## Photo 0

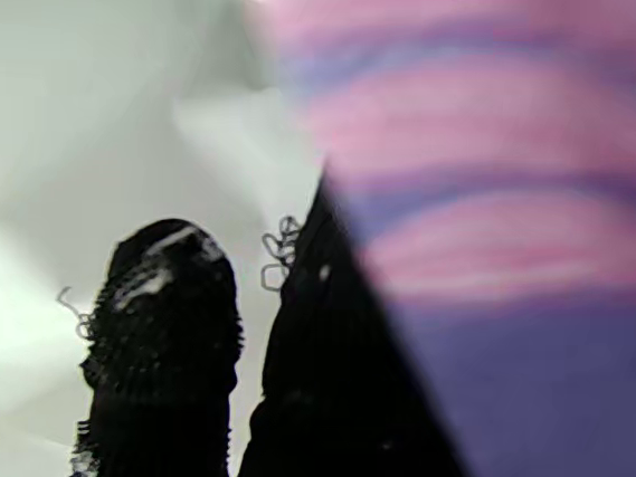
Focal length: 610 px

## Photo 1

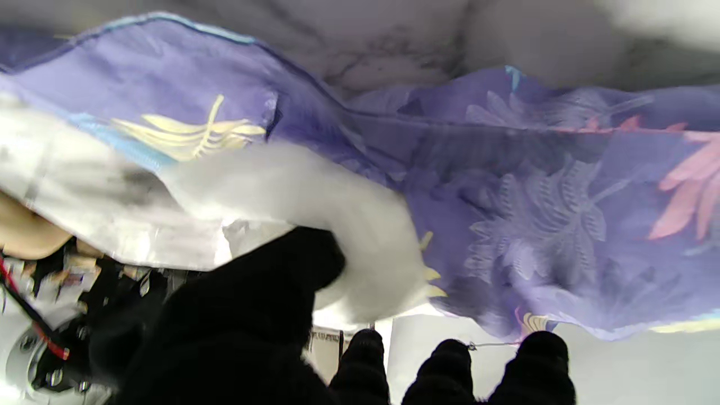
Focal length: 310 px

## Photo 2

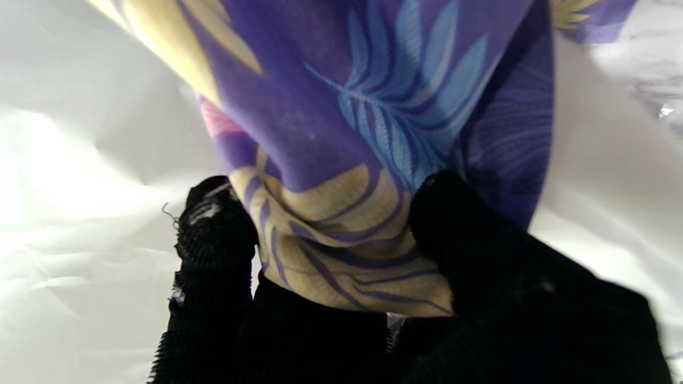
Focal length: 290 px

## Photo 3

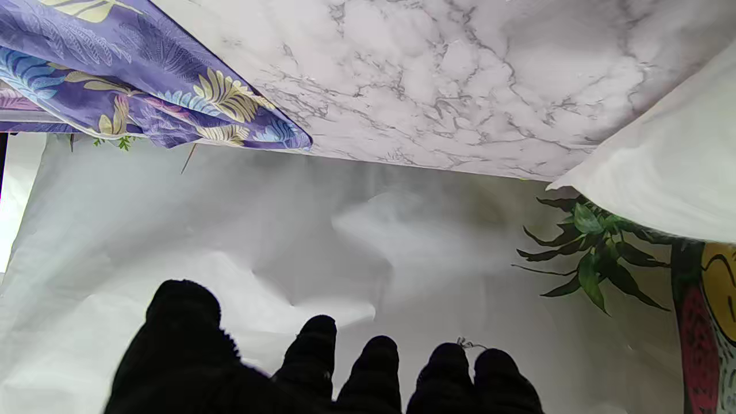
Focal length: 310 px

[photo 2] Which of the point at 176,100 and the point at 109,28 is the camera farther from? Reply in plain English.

The point at 176,100, I'd say.

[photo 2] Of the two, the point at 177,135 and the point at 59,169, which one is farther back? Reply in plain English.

The point at 177,135 sits farther back.

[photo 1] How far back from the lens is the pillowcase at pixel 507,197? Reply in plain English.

Looks like 11.7 cm.

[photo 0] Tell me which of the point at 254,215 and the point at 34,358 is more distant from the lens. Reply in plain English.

Looks like the point at 254,215.

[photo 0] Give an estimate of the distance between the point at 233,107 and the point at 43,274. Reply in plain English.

Straight line: 27.1 cm.

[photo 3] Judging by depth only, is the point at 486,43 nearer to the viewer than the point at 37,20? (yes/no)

yes

